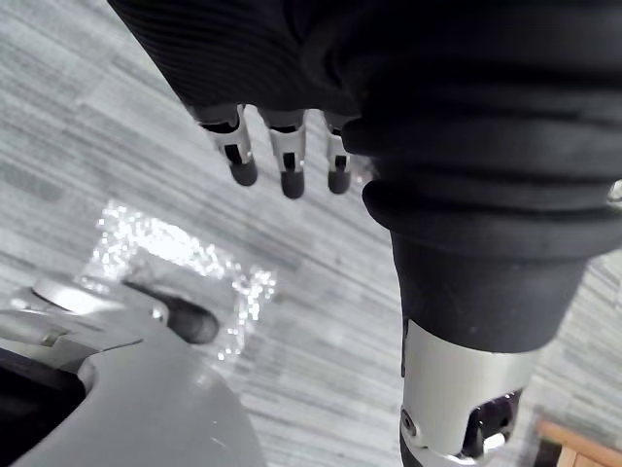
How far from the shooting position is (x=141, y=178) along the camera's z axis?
510 millimetres

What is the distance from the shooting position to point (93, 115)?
49.4 centimetres

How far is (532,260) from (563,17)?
0.039 m

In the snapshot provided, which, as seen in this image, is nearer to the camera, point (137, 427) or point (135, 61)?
point (137, 427)

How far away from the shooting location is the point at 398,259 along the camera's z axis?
0.080 m

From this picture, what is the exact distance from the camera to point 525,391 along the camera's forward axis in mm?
825

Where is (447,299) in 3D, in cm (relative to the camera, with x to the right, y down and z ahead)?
(3.0, 1.3, 7.0)

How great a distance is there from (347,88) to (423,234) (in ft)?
0.121

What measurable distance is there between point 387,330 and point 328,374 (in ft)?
0.555

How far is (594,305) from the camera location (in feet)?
3.080

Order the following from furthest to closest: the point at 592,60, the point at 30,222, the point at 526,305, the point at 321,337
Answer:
the point at 321,337 → the point at 30,222 → the point at 526,305 → the point at 592,60

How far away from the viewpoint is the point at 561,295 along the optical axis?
0.220 feet

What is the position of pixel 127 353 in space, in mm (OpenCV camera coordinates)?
(-129, 74, 199)

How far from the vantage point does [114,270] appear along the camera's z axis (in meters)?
0.495

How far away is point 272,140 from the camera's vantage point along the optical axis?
0.153 m

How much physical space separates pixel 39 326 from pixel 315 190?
0.490m

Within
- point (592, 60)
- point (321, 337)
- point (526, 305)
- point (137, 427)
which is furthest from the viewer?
point (321, 337)

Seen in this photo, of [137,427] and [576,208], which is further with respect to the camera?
[137,427]

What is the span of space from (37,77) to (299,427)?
0.788 meters

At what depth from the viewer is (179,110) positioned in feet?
1.735

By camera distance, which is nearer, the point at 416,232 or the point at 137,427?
the point at 416,232

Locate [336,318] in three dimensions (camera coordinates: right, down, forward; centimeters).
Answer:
(4.0, 16.5, 64.5)

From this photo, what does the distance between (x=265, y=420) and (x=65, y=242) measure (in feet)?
1.580
